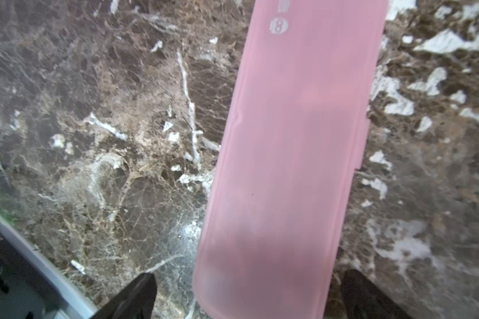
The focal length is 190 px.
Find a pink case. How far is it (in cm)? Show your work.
Position in the image: (294, 141)
Endpoints: (222, 147), (352, 177)
Span in the image = √((352 - 222)² + (177 - 147)²) = 133 px
True span ≈ 8.3 cm
Distance = focal length · true span / span in the image = 190 · 8.3 / 133 = 11.9 cm
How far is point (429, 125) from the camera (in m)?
0.11
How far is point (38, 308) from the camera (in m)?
0.14
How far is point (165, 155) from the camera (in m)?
0.14
